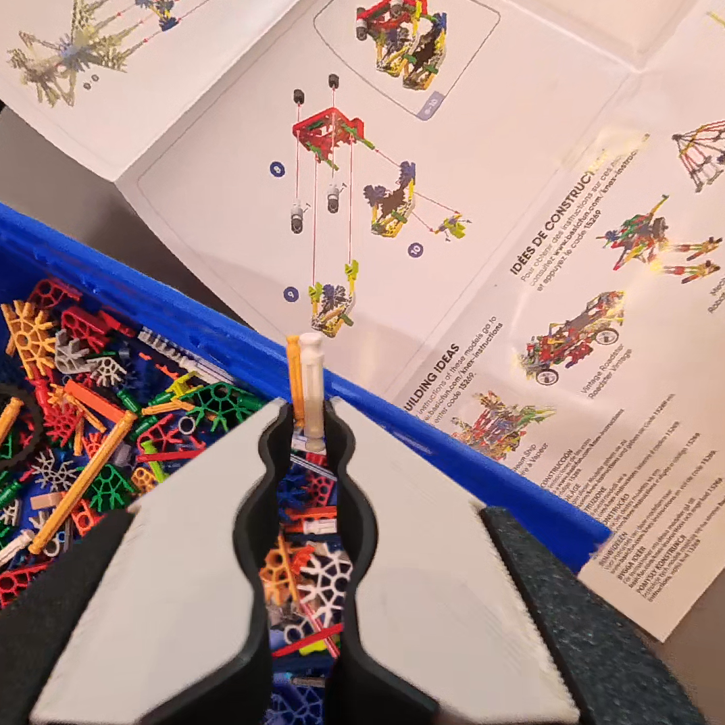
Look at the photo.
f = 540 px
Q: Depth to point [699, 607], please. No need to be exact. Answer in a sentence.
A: It's roughly 0.22 m from the lens.
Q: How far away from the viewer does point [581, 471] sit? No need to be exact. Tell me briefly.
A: Maybe 0.23 m.
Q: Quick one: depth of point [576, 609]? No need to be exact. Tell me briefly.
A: Close to 0.07 m.
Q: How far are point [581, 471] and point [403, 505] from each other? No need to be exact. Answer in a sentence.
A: It comes to 0.16 m.
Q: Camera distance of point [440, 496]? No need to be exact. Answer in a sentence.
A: The camera is 0.10 m from point [440, 496].
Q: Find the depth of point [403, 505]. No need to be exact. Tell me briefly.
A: Depth: 0.09 m.
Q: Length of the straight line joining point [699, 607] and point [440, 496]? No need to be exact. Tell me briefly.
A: Straight line: 0.19 m.
